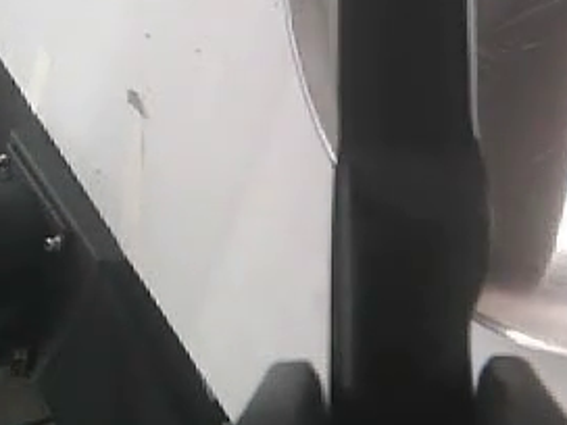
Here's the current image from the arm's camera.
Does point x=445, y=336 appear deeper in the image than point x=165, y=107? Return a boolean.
False
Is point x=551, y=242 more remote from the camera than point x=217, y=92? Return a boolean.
False
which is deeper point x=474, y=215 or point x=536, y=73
I think point x=536, y=73.
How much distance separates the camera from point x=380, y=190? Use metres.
Approximately 0.10 m.
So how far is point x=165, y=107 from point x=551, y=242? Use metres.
Around 0.23 m, point to point.
